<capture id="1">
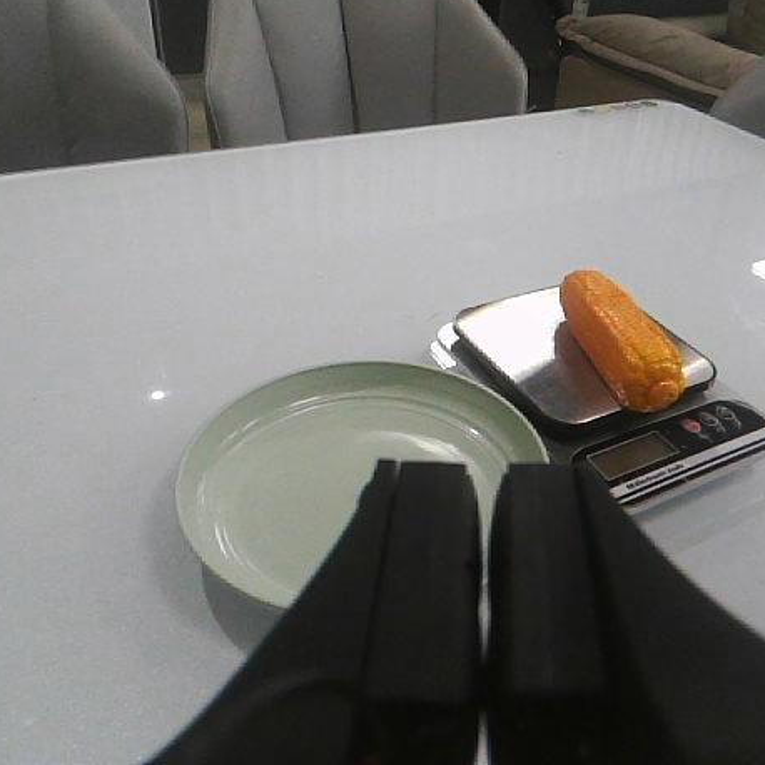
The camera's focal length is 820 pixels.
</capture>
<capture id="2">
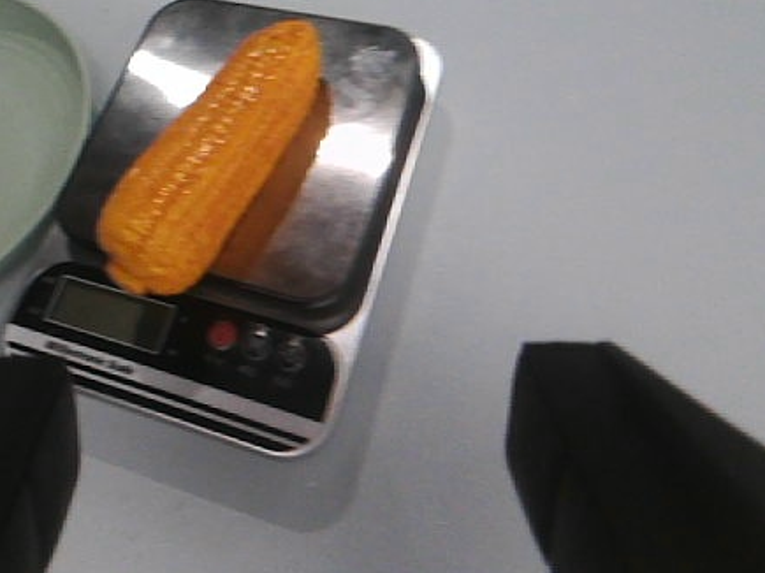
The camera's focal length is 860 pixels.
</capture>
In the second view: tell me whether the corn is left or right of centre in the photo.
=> left
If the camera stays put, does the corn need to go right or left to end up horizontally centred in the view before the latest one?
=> left
